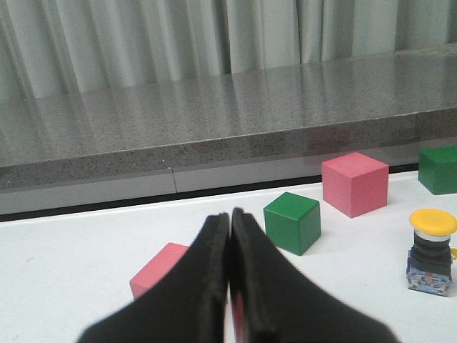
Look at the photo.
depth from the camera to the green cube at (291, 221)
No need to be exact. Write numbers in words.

Three hundred ninety-four millimetres.

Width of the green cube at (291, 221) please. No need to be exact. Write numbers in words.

Sixty-six millimetres.

